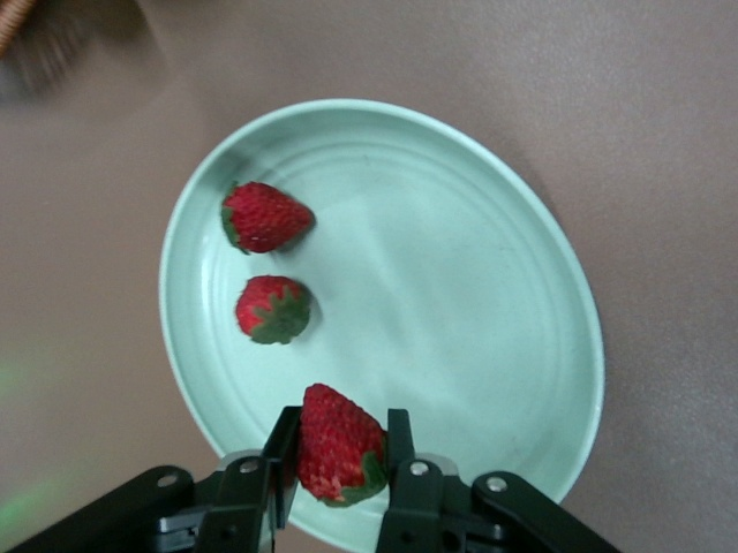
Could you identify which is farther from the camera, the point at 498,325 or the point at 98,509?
the point at 498,325

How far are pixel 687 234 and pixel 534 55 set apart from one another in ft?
0.265

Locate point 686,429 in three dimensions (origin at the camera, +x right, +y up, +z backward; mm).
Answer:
(116, -55, -163)

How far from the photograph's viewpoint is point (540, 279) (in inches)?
6.34

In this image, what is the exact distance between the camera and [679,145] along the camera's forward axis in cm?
14.5

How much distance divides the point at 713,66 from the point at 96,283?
32.5 centimetres

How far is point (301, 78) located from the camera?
193 millimetres

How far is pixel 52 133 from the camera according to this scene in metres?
0.267

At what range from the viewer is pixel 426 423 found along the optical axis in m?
0.202

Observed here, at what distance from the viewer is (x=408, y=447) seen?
0.432 ft

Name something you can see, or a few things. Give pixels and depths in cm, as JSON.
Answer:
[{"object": "plate", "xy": [484, 288], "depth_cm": 17.6}]

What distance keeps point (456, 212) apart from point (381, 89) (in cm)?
5.9

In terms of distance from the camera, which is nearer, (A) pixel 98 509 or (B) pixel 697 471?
(A) pixel 98 509

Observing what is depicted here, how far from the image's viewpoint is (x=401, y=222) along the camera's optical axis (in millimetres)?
185

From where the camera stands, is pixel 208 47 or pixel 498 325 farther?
pixel 208 47

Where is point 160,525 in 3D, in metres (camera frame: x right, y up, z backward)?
(-0.049, -0.056, -0.102)

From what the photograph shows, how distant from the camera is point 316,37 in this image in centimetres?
18.6

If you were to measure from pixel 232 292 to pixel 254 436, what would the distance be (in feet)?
0.256
